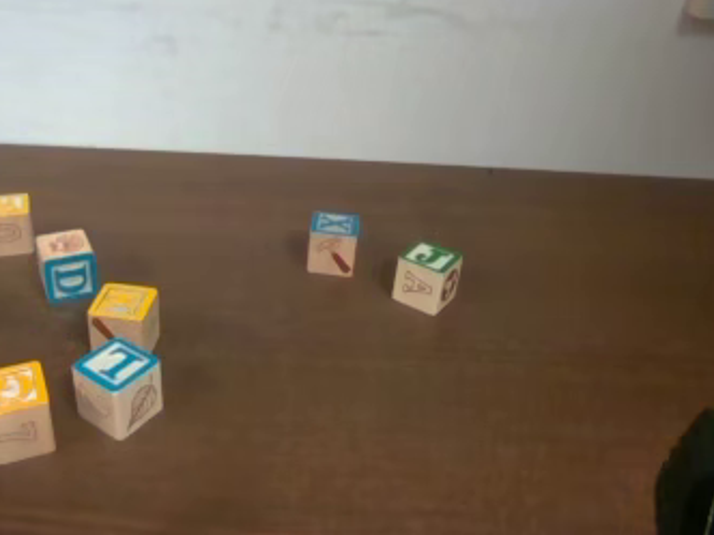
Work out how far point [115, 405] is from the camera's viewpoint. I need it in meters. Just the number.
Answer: 0.308
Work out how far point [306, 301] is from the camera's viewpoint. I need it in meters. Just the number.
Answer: 0.439
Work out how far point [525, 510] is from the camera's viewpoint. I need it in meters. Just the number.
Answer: 0.322
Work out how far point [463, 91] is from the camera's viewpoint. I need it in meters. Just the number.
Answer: 0.619
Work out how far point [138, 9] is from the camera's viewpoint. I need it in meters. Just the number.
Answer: 0.551
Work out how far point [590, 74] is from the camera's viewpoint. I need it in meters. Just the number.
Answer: 0.622
